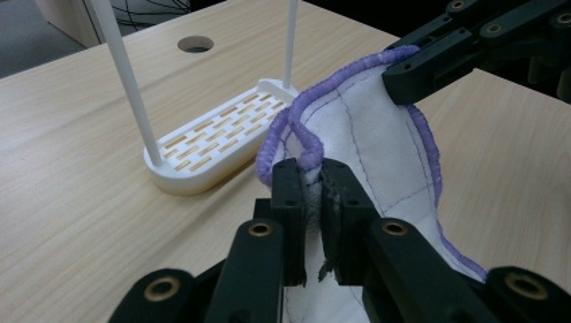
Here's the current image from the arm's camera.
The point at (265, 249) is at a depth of 2.4 inches.
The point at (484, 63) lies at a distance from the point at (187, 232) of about 8.3 inches.
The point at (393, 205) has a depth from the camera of 5.8 inches.
